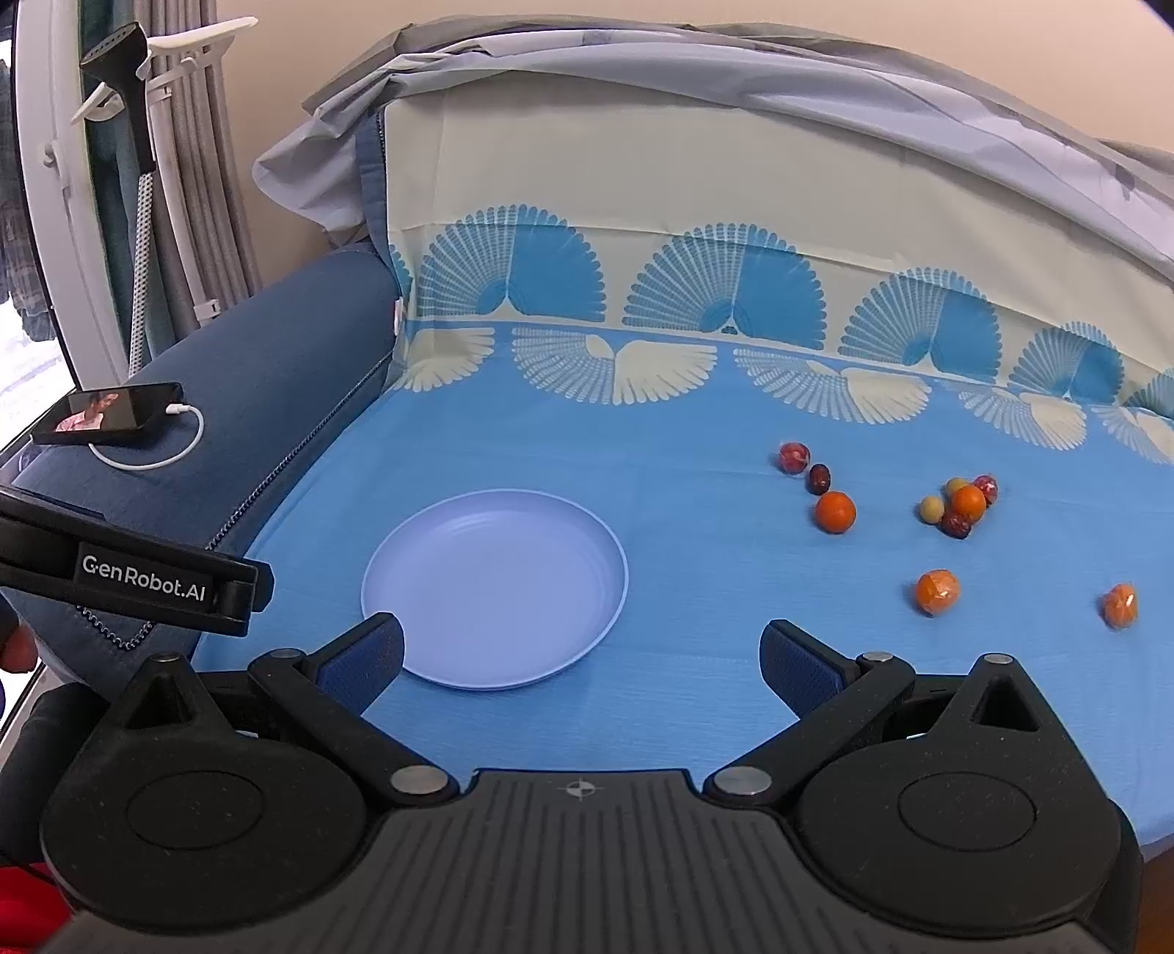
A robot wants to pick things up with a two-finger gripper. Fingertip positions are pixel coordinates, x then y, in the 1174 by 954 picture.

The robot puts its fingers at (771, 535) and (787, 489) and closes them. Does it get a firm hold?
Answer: No

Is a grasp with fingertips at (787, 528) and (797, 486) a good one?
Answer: No

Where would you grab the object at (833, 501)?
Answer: [[802, 499], [866, 536]]

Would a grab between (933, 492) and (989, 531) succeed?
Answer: Yes

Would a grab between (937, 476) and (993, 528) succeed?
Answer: Yes

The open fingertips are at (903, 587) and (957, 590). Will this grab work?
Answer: Yes

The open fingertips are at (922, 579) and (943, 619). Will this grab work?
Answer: Yes

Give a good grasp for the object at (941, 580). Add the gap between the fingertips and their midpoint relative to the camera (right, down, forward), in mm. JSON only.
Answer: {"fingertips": [[905, 580], [960, 616]], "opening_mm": 58, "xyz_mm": [281, 86, 373]}

